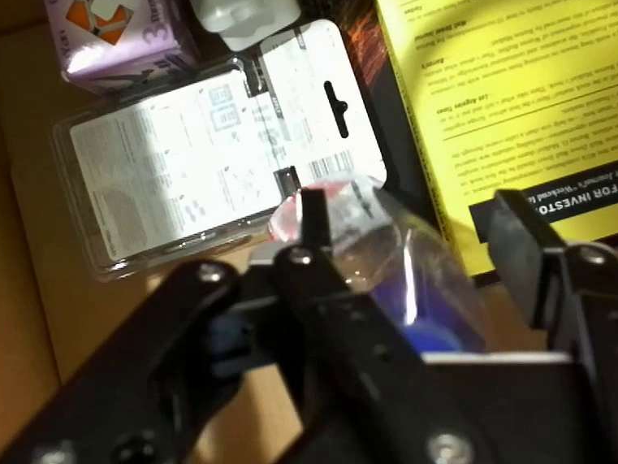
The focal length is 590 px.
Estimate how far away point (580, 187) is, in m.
0.29
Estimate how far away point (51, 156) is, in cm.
36.0
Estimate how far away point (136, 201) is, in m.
0.34
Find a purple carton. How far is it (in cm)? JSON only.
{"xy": [117, 14], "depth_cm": 29.7}
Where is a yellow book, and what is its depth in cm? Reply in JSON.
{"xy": [546, 74], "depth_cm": 29.8}
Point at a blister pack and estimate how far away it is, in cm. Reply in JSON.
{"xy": [188, 154], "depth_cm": 33.3}
